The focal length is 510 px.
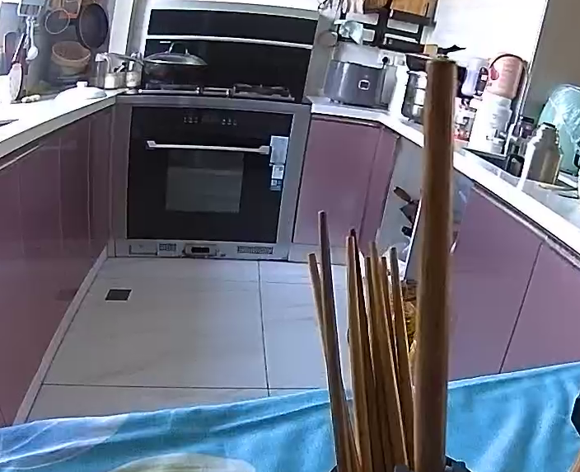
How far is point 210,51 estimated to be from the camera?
2533 millimetres

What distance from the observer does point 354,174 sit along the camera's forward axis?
2418 mm

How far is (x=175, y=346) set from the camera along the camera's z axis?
178.2cm

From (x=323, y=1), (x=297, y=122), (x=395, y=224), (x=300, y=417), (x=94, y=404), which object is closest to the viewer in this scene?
(x=300, y=417)

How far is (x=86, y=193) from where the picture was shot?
6.614 feet

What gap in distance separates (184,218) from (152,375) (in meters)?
0.978

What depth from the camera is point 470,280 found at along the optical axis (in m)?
1.314

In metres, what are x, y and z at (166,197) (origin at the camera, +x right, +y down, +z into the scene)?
(-0.594, -0.199, 2.392)

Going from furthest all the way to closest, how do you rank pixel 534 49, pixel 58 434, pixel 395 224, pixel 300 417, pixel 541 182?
1. pixel 395 224
2. pixel 534 49
3. pixel 541 182
4. pixel 300 417
5. pixel 58 434

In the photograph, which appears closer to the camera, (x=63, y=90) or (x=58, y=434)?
(x=58, y=434)

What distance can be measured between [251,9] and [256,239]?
122.4 centimetres

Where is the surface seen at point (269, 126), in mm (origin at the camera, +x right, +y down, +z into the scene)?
(-108, -499, 2299)

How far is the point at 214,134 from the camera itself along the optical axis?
230.1 cm

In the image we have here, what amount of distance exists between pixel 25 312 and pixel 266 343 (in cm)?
89.2

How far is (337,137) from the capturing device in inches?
92.11

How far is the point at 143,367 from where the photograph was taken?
65.21 inches

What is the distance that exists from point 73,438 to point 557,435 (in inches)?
16.85

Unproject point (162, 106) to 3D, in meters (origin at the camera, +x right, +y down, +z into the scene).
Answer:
(-0.601, -0.604, 2.240)

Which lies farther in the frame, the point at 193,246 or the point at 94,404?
the point at 193,246

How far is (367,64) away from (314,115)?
649 millimetres

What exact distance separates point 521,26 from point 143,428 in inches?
74.53

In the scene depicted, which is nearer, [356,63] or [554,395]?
[554,395]

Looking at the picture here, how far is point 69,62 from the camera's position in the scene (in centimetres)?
241.1
